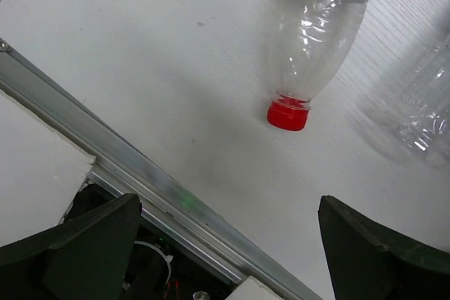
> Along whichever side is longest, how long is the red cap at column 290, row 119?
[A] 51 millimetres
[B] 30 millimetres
[B] 30 millimetres
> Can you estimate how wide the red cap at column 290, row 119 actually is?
17 millimetres
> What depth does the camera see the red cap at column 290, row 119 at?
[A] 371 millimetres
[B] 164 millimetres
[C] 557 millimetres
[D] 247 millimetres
[D] 247 millimetres
